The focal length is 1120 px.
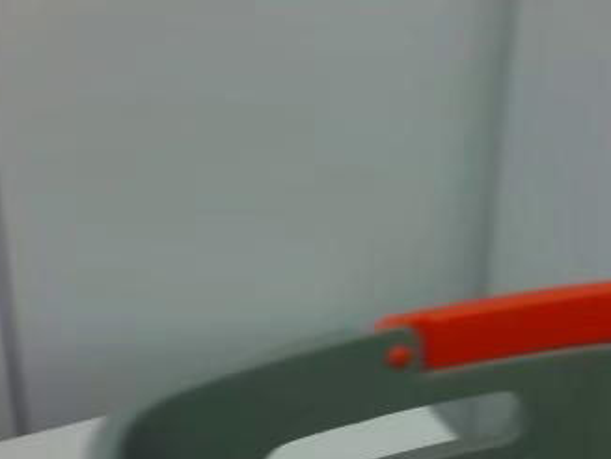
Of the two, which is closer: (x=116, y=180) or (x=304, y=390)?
(x=304, y=390)

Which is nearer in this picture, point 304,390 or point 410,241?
point 304,390

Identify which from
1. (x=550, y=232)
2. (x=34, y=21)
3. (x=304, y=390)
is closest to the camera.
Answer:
(x=304, y=390)

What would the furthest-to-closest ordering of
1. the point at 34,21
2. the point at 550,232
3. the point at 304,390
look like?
1. the point at 550,232
2. the point at 34,21
3. the point at 304,390

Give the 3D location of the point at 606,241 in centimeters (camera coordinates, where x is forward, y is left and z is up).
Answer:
(70.1, -18.7, -0.8)

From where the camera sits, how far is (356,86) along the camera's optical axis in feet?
2.432

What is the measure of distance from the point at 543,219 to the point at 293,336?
7.65 inches

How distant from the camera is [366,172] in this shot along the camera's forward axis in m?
0.770

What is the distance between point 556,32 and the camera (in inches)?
28.42

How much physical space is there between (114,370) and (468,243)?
269 mm

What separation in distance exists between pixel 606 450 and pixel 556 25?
32.8 centimetres

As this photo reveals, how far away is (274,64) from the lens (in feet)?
2.349

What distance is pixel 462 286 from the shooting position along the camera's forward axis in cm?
83.8

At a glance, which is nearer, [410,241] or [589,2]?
[589,2]

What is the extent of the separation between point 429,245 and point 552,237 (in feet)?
0.307

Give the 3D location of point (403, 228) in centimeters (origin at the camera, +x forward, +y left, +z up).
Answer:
(80.0, -6.9, 0.1)

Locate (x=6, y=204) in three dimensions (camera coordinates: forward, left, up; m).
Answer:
(0.698, 0.183, 0.015)

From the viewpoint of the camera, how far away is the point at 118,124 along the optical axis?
2.295 ft

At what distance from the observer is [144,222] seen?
0.733 m

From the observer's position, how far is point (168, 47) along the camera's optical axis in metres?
0.690

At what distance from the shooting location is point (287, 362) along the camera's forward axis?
411mm

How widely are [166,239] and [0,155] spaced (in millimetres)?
119

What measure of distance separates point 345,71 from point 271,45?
0.178 ft
